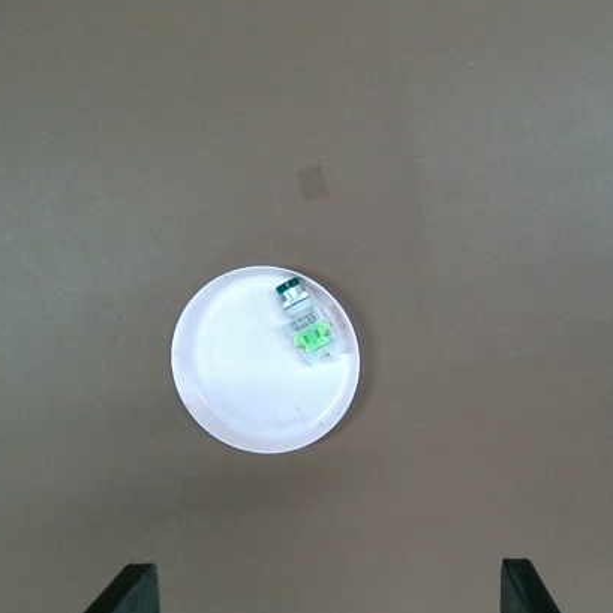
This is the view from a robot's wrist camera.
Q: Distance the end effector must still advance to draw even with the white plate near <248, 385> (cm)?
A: Roughly 42.1 cm
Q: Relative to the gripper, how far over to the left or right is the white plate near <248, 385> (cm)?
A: Left 11.3 cm
